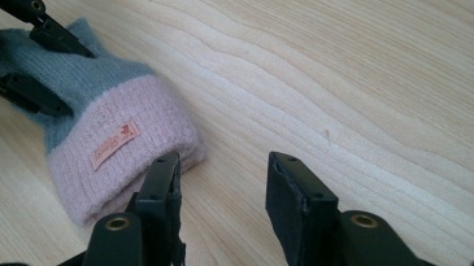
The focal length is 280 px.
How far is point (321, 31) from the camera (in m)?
0.19
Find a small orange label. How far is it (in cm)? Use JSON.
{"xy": [127, 133], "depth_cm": 16.0}
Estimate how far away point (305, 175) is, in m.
0.08
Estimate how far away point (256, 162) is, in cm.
16.9
